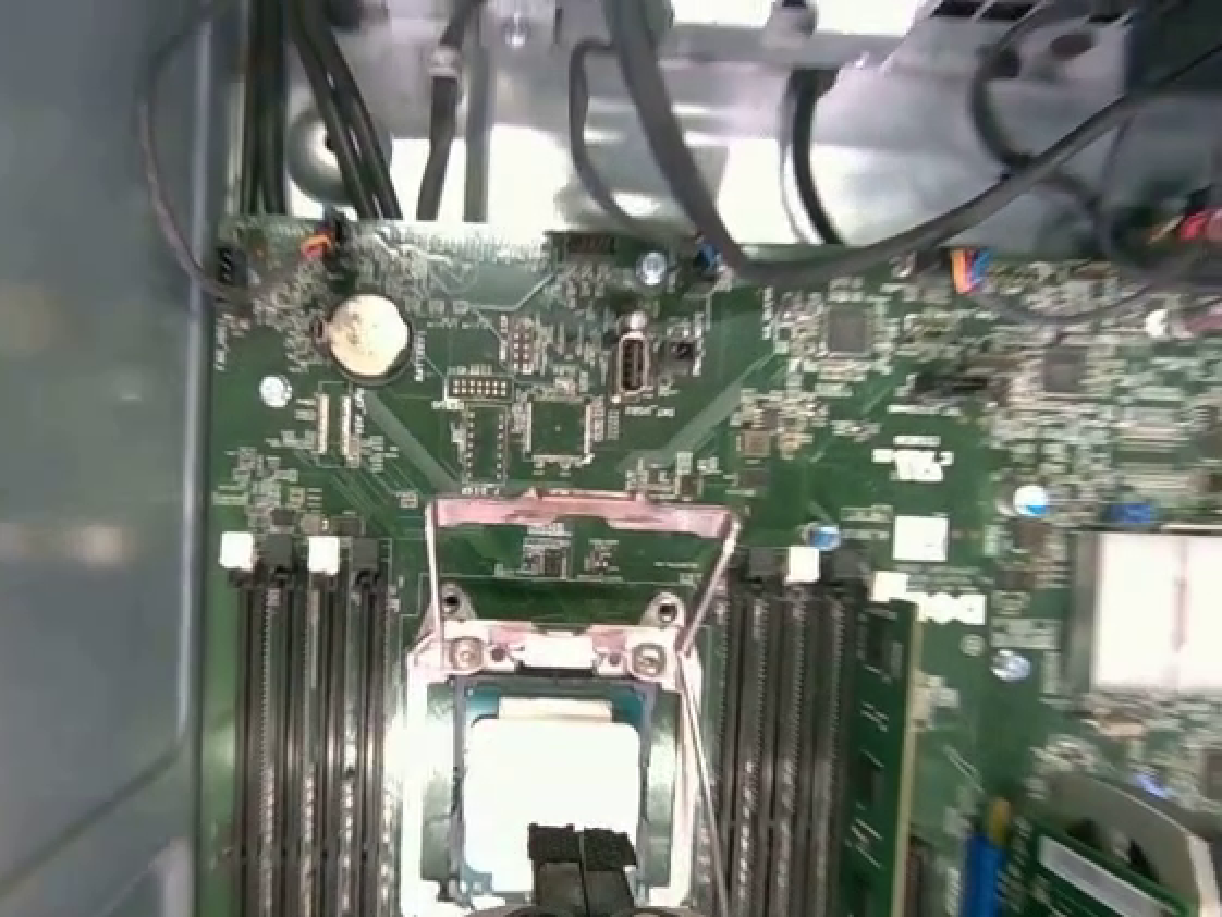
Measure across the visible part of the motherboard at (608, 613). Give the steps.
Actual span ≈ 26.0 cm
Opposite edges: (207, 607), (1206, 624)
Span in pixels = sqrt((1206 - 207)^2 + (624 - 607)^2) = 999 px
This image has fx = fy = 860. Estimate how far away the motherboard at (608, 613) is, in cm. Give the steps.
Distance from the camera = focal length * actual span / span in pixels = 860 * 26.0 / 999 = 22.4 cm
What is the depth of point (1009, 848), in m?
0.216
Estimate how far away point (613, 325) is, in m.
0.224
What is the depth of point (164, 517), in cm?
20.4
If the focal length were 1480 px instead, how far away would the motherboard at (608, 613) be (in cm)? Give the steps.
Distance from the camera = focal length * actual span / span in pixels = 1480 * 26.0 / 999 = 38.5 cm
